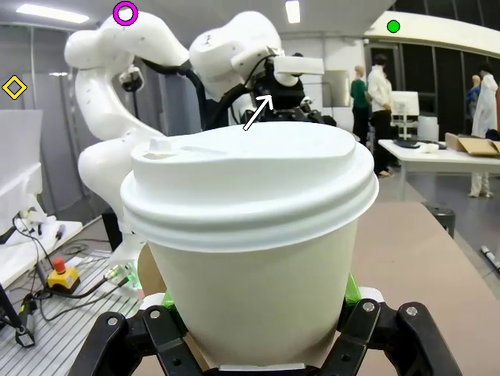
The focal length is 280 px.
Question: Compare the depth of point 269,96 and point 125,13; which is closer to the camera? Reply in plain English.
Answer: Point 269,96, I think.

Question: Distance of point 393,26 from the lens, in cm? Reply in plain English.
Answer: The camera is 479 cm from point 393,26.

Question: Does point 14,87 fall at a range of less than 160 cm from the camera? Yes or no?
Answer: No.

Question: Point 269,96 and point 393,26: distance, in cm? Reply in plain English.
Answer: About 633 cm apart.

